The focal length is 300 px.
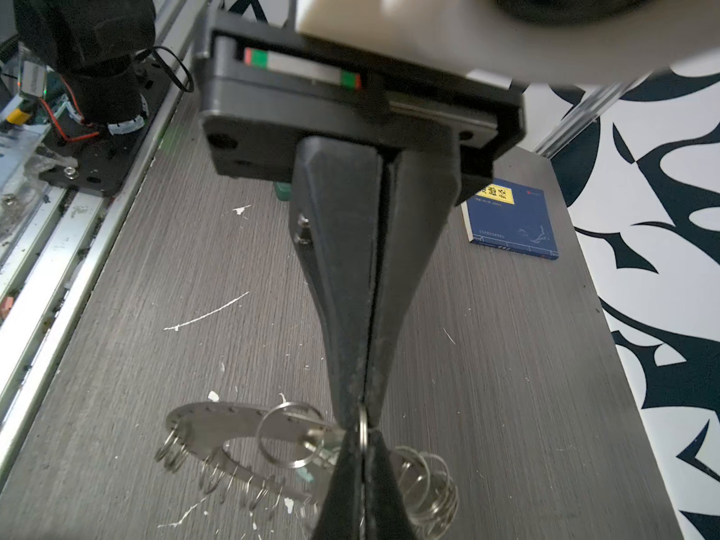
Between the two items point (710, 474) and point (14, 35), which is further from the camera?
point (710, 474)

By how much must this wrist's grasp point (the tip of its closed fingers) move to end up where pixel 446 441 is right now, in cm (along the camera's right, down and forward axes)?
(9.4, 12.2, 22.8)

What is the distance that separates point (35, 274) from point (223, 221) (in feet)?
0.516

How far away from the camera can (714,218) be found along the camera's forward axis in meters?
0.443

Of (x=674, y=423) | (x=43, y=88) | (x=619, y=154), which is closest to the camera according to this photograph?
(x=43, y=88)

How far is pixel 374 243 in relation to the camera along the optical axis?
0.085 metres

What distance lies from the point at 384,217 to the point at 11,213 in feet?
1.180

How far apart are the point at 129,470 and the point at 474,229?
1.559 feet

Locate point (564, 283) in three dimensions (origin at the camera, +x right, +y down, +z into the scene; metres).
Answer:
(0.354, 0.022, 0.517)

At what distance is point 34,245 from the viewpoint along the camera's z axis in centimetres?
26.7

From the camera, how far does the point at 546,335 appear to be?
447mm

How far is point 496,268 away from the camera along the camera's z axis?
1.534 ft

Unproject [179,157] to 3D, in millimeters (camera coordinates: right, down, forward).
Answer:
(-210, -123, 356)

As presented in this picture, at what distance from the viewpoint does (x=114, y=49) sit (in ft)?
0.837

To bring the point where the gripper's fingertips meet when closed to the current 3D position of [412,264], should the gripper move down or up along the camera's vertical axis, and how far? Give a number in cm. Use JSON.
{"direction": "up", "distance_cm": 5.3}

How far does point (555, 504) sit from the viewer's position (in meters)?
0.337

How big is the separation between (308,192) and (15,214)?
34.4cm

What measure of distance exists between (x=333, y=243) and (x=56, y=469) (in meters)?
0.283

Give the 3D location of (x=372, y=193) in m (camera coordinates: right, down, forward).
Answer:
(0.003, -0.019, 0.082)

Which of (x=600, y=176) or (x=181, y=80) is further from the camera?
(x=600, y=176)

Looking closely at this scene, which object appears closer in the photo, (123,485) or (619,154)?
(123,485)

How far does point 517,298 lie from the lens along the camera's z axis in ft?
1.502

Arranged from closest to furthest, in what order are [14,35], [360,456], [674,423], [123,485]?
[360,456], [123,485], [14,35], [674,423]

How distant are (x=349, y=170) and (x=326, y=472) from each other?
0.269 feet

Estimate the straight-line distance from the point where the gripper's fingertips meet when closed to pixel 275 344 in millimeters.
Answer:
227

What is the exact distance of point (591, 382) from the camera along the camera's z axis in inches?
17.28

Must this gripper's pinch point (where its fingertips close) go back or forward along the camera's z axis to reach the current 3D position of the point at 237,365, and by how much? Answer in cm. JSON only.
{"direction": "forward", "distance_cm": 18.9}
